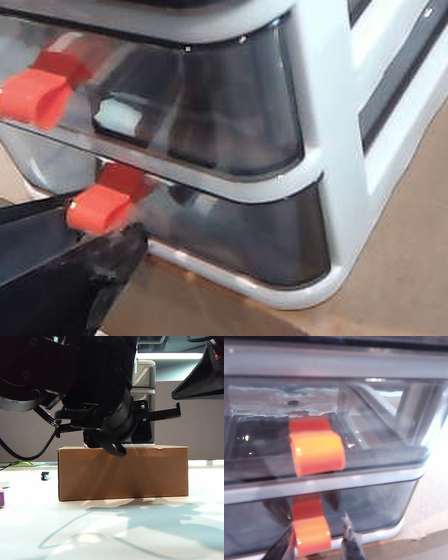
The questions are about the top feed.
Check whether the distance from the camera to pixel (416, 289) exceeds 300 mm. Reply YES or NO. NO
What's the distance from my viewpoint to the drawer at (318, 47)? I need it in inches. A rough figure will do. 6 in
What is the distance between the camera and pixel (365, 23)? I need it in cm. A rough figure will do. 18 cm
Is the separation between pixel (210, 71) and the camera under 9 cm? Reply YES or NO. NO
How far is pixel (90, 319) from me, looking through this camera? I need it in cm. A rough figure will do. 19 cm
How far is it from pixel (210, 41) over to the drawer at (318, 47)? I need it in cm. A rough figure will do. 3 cm
